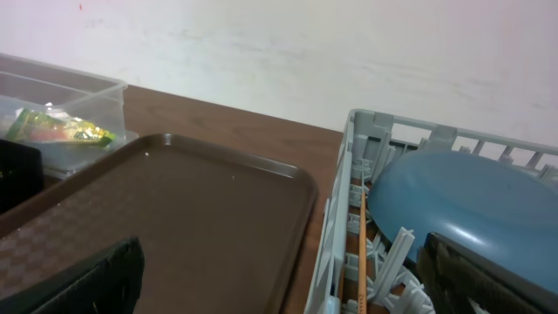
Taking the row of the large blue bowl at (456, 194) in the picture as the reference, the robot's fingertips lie below it.
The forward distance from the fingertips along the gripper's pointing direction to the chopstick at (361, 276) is 124 millimeters.
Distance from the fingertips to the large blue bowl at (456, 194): 235 millimeters.
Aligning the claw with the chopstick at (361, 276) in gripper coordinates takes 80 millimeters to the right and 143 millimeters down.
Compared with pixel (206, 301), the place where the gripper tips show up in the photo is higher.
